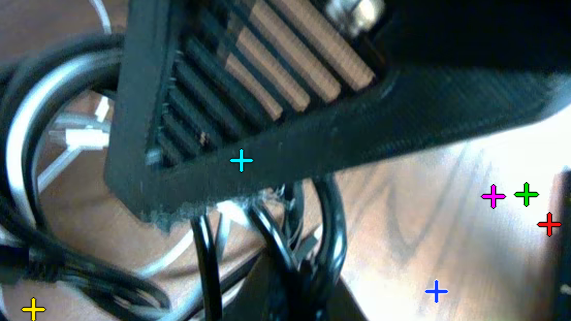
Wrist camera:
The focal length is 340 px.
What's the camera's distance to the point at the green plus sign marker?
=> 13.4 inches.
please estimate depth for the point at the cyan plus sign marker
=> 2.1 inches.
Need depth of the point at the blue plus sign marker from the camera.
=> 10.2 inches.
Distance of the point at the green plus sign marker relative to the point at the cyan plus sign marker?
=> 15.2 inches.
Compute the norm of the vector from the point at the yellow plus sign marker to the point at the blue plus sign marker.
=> 10.1 inches.
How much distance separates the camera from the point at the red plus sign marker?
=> 13.5 inches.
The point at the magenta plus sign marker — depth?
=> 12.5 inches.
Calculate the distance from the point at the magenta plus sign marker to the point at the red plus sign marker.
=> 3.5 inches.
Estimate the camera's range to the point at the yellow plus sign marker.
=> 6.3 inches.
